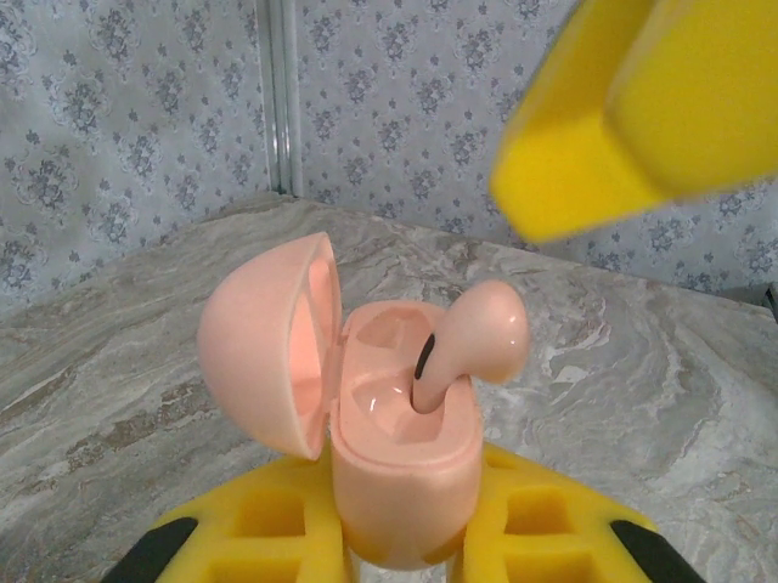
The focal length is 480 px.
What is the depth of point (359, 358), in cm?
7.3
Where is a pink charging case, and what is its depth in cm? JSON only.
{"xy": [401, 486], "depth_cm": 5.6}
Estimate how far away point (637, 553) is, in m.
0.06
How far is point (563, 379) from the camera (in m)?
0.42
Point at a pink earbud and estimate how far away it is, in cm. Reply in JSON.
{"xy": [480, 334], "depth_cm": 6.3}
